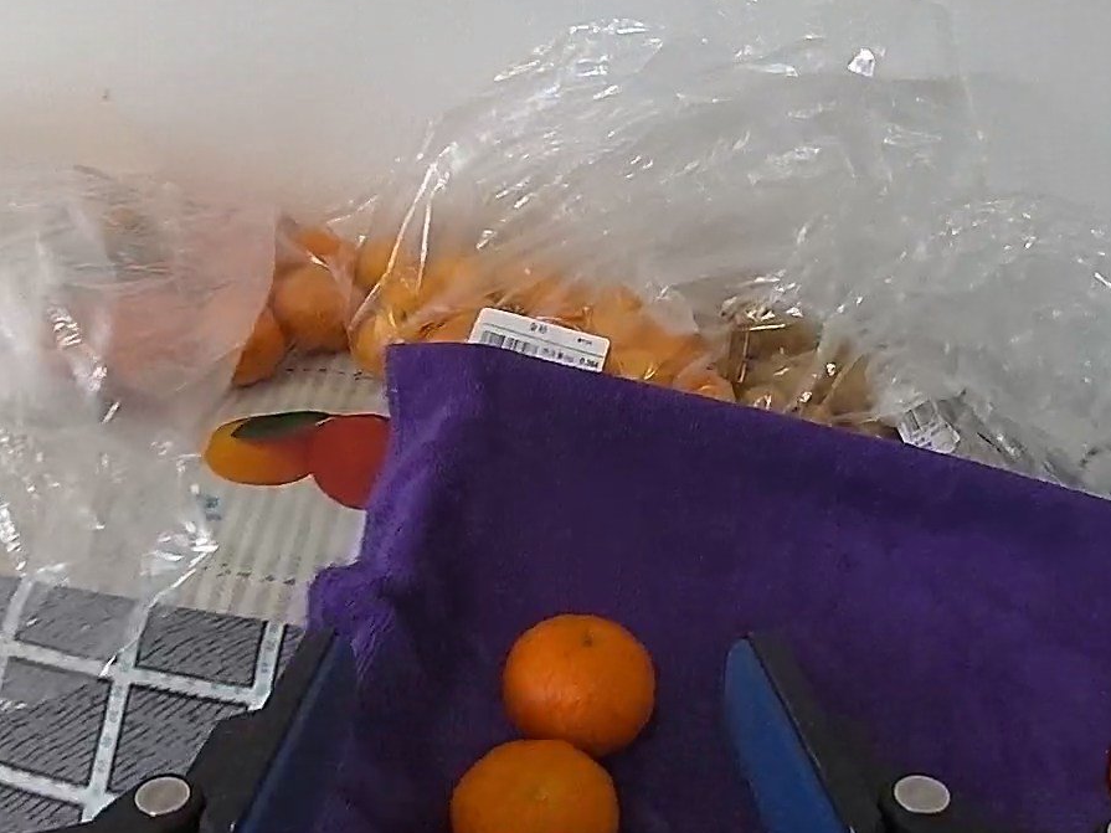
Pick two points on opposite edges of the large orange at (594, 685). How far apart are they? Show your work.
Real size ≈ 4.0 cm
Endpoints: (507, 659), (653, 703)
Size in the image = √((653 − 507)² + (703 − 659)²) = 152 px
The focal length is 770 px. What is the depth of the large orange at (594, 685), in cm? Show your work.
Depth = focal length × real size ÷ size in the image = 770 × 4.0 ÷ 152 = 20.3 cm
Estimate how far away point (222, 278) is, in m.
0.27
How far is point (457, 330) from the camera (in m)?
0.31
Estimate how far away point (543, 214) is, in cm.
32.3
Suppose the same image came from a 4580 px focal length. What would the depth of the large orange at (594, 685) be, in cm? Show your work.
Depth = focal length × real size ÷ size in the image = 4580 × 4.0 ÷ 152 = 120.5 cm
